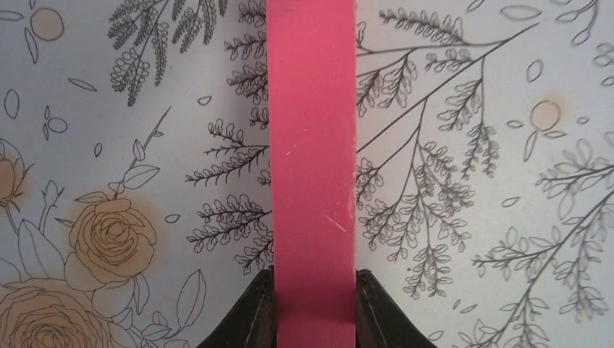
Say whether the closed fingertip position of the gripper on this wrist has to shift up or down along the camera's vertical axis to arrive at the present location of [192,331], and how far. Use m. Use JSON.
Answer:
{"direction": "down", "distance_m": 0.018}

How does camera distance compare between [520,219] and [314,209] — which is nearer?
[314,209]

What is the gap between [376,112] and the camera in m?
0.09

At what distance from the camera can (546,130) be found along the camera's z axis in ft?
0.31

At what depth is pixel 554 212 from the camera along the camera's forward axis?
98 mm

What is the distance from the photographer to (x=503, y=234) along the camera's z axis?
3.90 inches

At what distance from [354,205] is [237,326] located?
38mm

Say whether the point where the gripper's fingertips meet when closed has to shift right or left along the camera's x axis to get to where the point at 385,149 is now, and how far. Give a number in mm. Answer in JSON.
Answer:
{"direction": "right", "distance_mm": 22}

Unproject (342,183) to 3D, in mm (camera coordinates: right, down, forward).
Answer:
(8, 3, 77)

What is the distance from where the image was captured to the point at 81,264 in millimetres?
99

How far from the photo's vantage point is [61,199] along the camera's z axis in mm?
96

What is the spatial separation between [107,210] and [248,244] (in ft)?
0.15

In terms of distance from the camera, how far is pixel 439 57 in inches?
3.60

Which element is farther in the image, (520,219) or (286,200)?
(520,219)

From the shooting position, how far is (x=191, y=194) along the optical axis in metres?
0.10

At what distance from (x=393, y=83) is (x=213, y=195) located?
0.209 feet

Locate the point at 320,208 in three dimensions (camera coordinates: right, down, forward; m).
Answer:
(0.003, 0.009, 0.078)

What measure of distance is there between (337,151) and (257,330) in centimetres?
4.3

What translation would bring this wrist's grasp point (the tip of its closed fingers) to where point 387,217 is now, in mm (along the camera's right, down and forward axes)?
(23, -21, 3)

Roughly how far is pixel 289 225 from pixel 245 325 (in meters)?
0.03

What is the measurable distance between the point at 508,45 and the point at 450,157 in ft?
0.12

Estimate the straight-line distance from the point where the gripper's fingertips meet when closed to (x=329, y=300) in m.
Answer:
0.01

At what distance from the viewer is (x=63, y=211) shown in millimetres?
96

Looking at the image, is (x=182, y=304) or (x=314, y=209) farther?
(x=182, y=304)

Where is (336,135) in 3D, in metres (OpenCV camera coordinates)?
(0.007, -0.009, 0.076)
